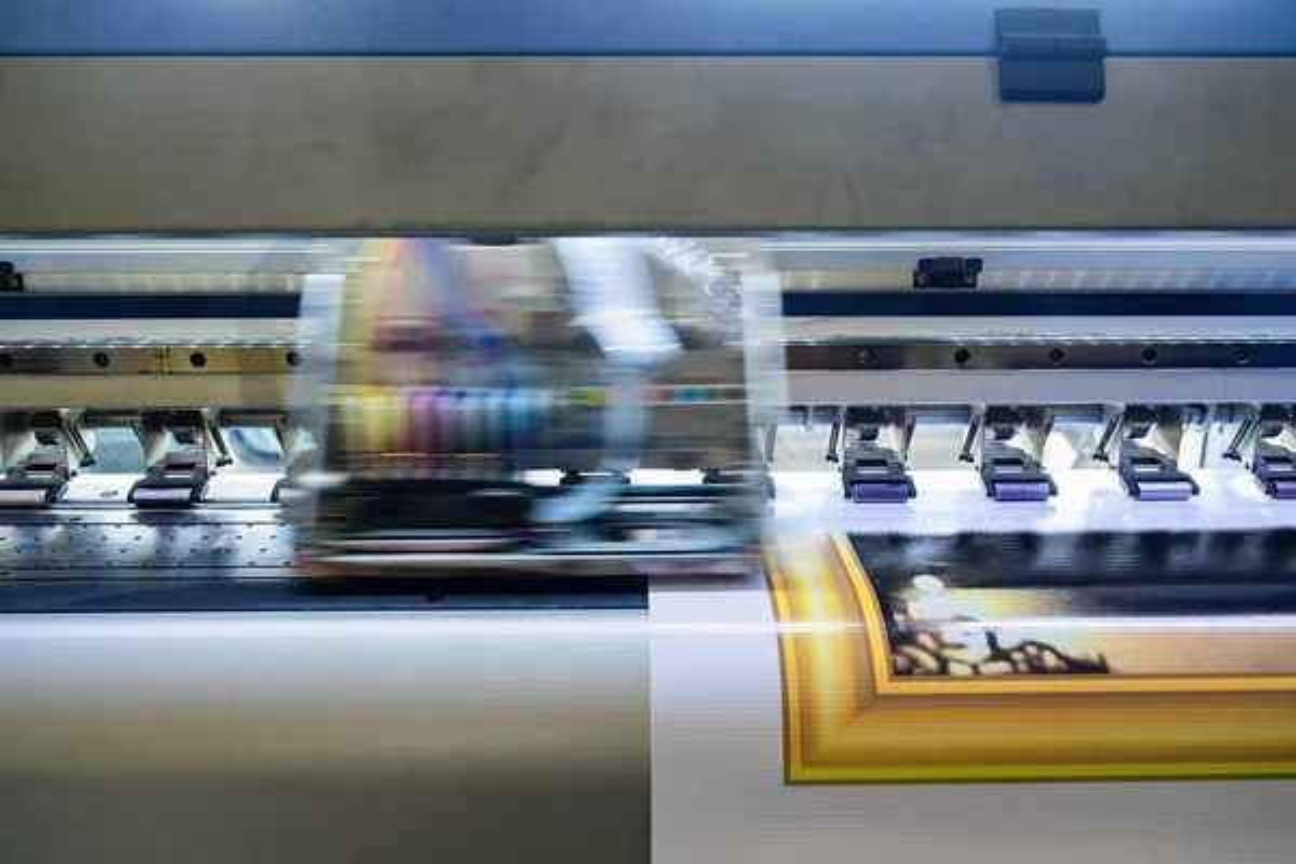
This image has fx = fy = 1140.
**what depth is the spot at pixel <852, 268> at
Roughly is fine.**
The depth is 27 in.

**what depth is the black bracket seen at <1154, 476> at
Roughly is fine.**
The depth is 28 in.

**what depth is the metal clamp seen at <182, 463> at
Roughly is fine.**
The depth is 28 in.

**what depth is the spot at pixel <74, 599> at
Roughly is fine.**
The depth is 23 in.

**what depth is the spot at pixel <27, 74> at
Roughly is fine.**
The depth is 23 in.

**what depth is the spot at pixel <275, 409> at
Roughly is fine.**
The depth is 28 in.

